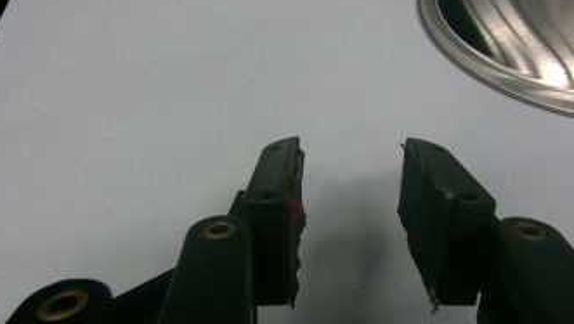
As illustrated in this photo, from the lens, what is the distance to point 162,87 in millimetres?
174

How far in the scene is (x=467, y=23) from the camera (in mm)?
165

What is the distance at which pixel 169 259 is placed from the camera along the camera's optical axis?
12.5 cm

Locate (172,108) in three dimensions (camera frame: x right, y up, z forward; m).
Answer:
(-0.048, 0.023, 0.165)

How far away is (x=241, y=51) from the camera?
181 millimetres

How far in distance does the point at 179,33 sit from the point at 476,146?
0.497 feet

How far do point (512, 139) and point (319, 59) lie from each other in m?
0.09

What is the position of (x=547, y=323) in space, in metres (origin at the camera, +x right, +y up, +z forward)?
(0.034, -0.021, 0.046)

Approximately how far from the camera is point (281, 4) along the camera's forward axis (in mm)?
200

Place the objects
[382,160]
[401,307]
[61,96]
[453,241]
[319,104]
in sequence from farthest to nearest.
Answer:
[61,96] → [319,104] → [382,160] → [401,307] → [453,241]

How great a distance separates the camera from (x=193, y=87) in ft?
0.56

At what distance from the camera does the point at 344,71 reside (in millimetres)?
163

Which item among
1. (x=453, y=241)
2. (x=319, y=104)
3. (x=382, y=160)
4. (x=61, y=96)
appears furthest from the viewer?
(x=61, y=96)

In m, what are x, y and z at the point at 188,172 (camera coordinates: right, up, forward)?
(-0.036, -0.004, 0.144)

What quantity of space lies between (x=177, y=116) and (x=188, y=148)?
1.9 cm

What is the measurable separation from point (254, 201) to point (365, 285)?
56mm

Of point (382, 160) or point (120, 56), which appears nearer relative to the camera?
point (382, 160)

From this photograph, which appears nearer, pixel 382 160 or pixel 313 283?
pixel 313 283

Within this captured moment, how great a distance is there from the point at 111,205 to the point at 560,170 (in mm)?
157

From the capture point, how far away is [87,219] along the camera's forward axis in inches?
5.45

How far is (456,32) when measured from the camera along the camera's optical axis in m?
0.16

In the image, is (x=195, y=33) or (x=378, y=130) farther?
(x=195, y=33)

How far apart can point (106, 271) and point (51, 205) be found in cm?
3.9
